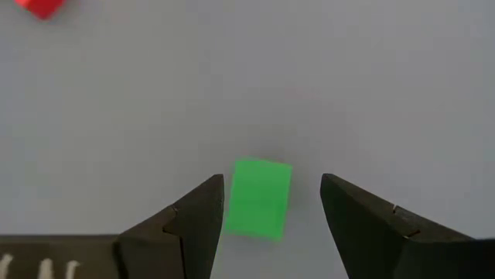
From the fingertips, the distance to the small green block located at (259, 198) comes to 0.9 cm.
